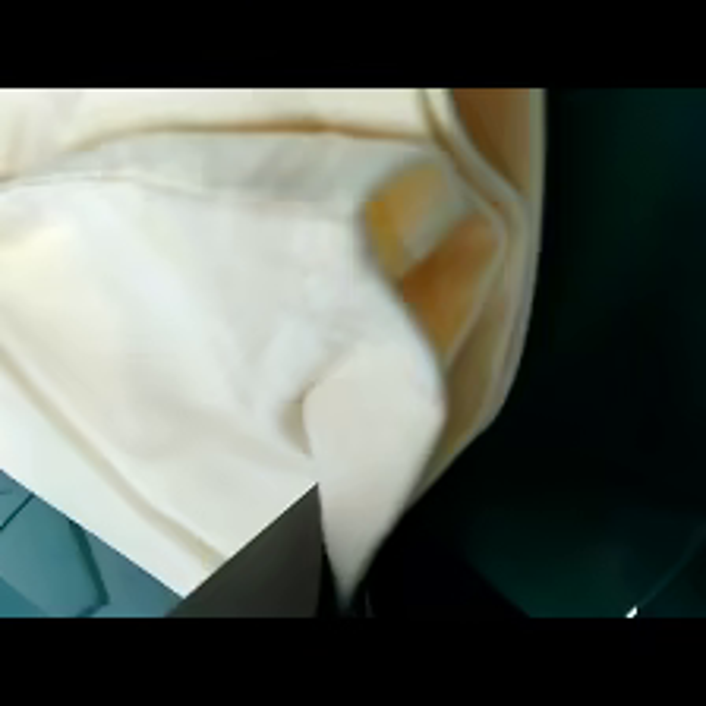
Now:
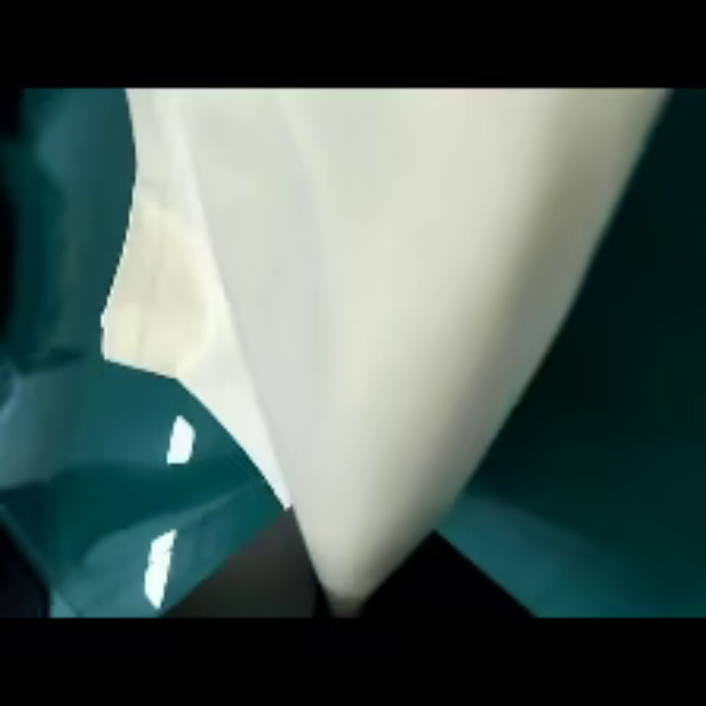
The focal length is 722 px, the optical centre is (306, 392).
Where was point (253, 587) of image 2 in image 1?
on the gripper
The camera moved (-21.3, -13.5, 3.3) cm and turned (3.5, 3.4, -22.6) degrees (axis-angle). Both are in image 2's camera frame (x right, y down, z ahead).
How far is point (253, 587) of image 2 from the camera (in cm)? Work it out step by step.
Same point in image 1: it moves with the camera, so can't triangulate
Depth ≈ 11.2 cm
